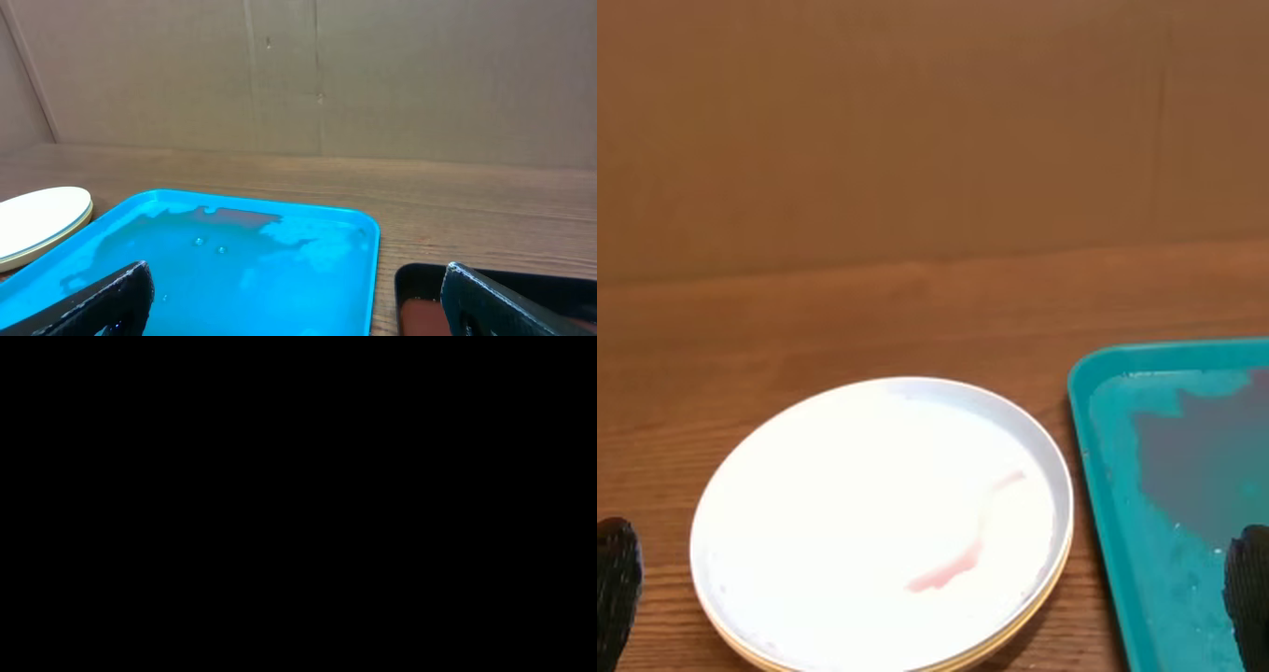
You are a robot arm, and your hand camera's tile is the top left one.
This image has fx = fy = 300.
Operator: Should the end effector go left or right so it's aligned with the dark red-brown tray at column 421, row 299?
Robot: Right
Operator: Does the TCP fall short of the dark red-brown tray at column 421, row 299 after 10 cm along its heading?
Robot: Yes
